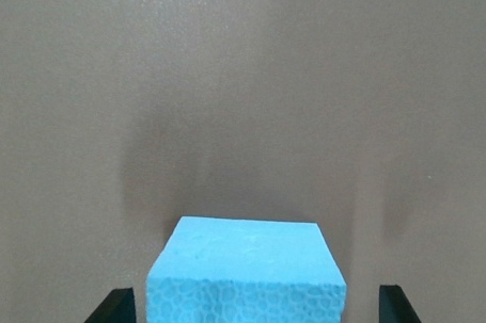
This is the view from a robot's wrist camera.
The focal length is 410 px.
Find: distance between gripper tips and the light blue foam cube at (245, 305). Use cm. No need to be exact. Around 4 cm, I'd say.
